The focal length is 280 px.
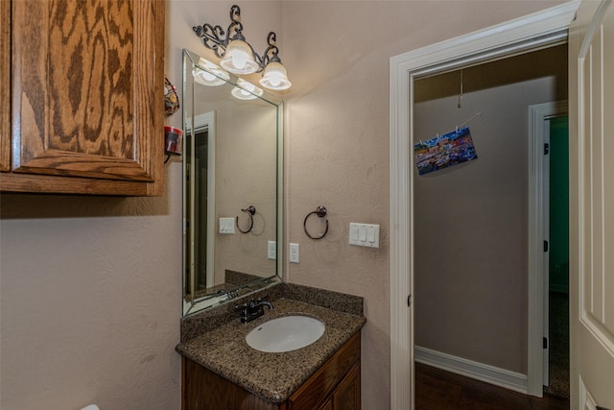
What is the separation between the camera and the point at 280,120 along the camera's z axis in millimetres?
1676

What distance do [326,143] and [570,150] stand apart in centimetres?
99

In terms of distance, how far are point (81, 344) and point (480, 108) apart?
2769mm

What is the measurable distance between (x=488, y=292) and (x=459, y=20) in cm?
194

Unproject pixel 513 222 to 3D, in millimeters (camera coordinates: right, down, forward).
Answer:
(1553, 130, 2090)

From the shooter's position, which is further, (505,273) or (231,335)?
(505,273)

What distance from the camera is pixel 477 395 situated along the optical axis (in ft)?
6.78

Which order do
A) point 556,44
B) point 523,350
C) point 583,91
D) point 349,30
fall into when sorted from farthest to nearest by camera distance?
1. point 523,350
2. point 349,30
3. point 556,44
4. point 583,91

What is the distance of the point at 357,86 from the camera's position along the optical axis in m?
1.42

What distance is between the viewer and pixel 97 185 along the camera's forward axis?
65 centimetres

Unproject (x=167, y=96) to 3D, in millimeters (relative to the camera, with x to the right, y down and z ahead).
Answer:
(-527, -409, 1050)

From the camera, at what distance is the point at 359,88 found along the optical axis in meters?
1.42

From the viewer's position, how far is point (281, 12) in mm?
1687

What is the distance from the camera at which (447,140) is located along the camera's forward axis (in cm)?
234

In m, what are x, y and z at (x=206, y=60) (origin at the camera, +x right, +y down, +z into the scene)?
(-0.45, -0.64, 1.24)

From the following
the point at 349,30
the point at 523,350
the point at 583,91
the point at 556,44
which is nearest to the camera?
the point at 583,91

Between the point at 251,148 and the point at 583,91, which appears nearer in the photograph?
the point at 583,91

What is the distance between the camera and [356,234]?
1415mm

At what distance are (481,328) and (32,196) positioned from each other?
2.79 meters

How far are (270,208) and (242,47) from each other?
833 millimetres

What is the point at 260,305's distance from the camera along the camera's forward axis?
1419 millimetres

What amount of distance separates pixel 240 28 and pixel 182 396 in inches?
64.7

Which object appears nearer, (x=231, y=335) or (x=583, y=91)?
(x=583, y=91)
